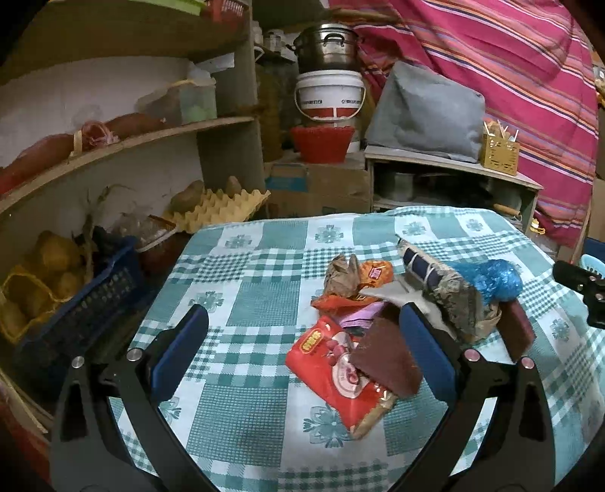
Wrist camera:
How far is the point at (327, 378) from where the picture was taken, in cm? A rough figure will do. 16
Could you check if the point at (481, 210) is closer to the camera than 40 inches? yes
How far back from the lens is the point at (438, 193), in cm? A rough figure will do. 92
